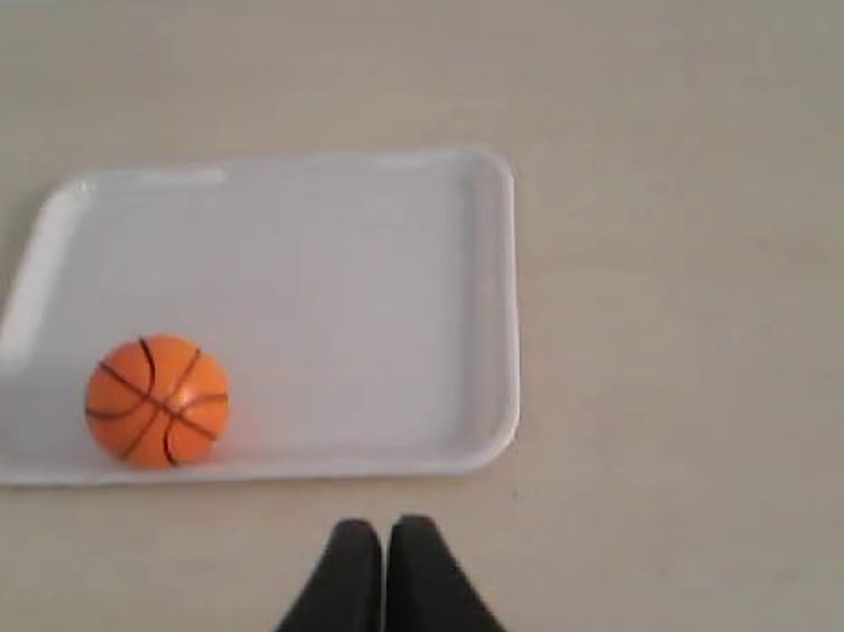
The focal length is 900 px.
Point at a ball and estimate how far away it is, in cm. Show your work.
Location: (159, 401)
Edge pixels: (86, 402), (228, 402)
Apparent span = 228 − 86 = 142 px
Physical span ≈ 5.7 cm
Depth = focal length × physical span / apparent span = 900 × 5.7 / 142 = 36.1 cm
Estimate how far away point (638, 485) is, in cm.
37.2
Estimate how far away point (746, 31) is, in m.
0.517
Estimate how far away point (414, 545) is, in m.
0.109
